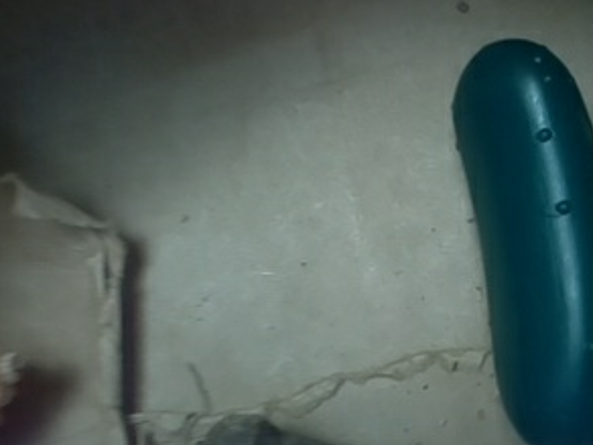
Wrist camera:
Operator: How far does the point at <43, 86> sit from the point at <470, 405>? Report lengths in cm. Round it. Digits only.
Robot: 11
Operator: Out of the point at <561, 271> and the point at <417, 328>, which one is the farther away?
Robot: point at <417, 328>
Operator: Estimate the real-world distance between the point at <303, 391> and the point at <464, 19>. Report lengths in cm. Round it. Digits only.
Robot: 8
Operator: Is it the point at <43, 86> or the point at <518, 368> that's closer to the camera?
Robot: point at <518, 368>
Operator: Find the real distance, not the image one, between the point at <518, 368> and the point at <561, 271>. Report lengths in cm. Round it. Digits only.
Robot: 2
Operator: camera to the point at <303, 391> distance pls
Report lengths in cm. Round it. Digits only.
Robot: 13
Operator: Can you tell if the point at <464, 19> is more than 9 cm away from the camera? Write 1 for yes and 0 for no.
Robot: 1
